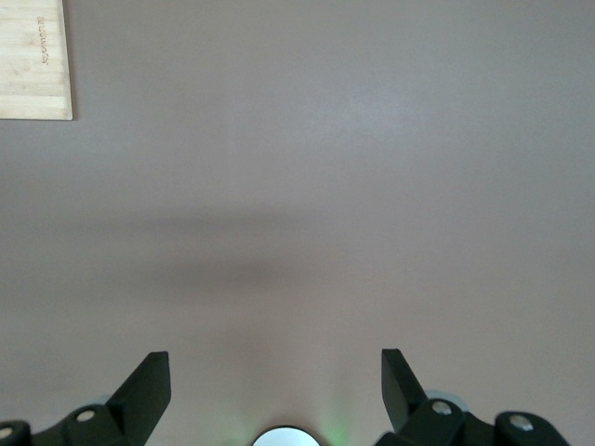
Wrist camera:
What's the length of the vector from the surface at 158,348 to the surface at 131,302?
Approx. 4.0 in

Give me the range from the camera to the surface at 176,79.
Approx. 23.1 in

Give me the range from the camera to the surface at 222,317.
Approx. 26.1 in

